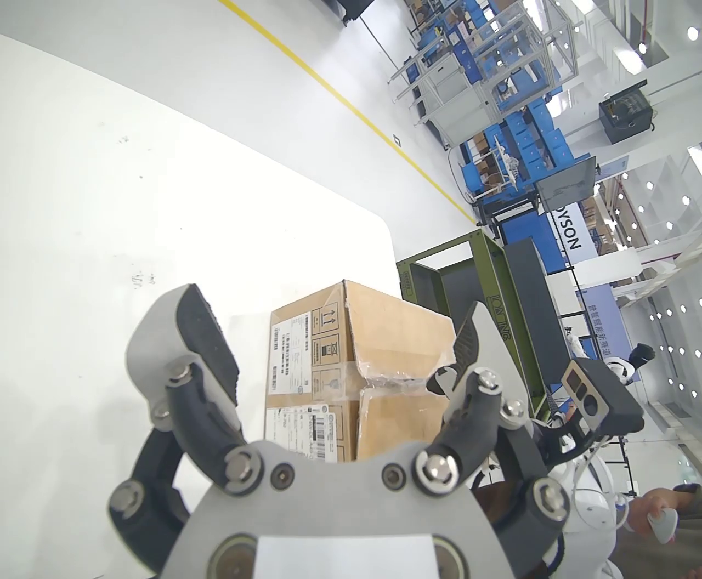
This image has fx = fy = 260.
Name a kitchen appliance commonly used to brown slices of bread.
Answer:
A toaster
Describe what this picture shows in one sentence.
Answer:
A two-fingered gripper is positioned around a taped cardboard box on a white table, with a large workshop in the background.
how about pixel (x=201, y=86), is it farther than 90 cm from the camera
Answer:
Yes
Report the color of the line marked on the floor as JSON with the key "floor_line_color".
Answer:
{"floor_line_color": "yellow"}
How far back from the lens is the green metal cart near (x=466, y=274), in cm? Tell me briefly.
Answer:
131 cm from the camera.
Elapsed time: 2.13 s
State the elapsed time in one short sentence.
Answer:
The elapsed time is 2.13 s.
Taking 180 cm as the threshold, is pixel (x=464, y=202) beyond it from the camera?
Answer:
Yes
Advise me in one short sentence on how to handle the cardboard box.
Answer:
Grip it evenly on opposite sides and keep it upright without crushing it.
